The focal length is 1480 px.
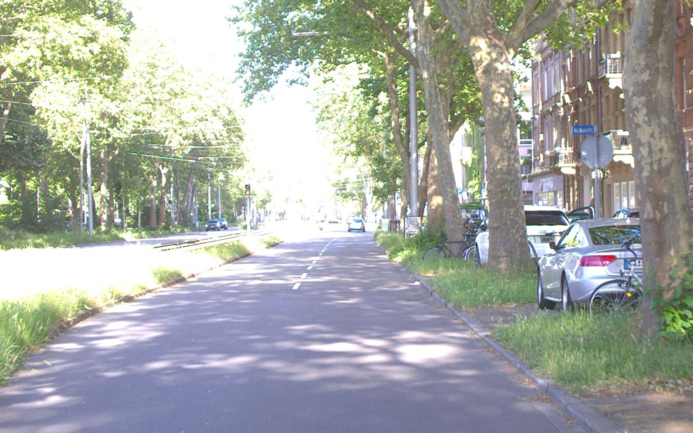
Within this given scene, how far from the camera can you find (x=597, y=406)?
11161 mm

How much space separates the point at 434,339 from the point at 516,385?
5052mm

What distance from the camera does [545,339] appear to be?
15.1m

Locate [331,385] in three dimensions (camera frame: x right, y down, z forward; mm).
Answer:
(-135, 1491, 13181)

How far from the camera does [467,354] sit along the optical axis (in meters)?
16.2

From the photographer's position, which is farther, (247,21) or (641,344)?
(247,21)

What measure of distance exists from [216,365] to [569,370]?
409 centimetres

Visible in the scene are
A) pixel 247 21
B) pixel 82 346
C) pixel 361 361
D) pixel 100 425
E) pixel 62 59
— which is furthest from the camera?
pixel 62 59

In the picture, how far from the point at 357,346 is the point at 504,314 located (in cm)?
486

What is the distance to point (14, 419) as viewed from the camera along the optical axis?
1101 cm

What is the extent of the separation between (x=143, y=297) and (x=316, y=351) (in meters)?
10.6

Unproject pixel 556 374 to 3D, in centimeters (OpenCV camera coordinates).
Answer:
(187, 140, 1317)

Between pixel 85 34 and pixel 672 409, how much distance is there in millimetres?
59339

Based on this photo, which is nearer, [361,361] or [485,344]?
[361,361]

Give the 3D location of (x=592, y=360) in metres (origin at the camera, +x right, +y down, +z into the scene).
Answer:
(2.09, 1.21, 12.53)

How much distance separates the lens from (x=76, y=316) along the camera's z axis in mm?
20098

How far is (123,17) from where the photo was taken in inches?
2972

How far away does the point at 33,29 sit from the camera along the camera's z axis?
67919 mm

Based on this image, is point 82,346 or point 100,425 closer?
point 100,425

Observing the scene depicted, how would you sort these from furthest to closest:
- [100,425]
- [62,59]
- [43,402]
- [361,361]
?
[62,59] > [361,361] > [43,402] > [100,425]

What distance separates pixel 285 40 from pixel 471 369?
150 feet

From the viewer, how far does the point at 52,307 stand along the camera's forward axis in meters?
18.6

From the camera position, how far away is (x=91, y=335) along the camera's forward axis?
61.3 feet
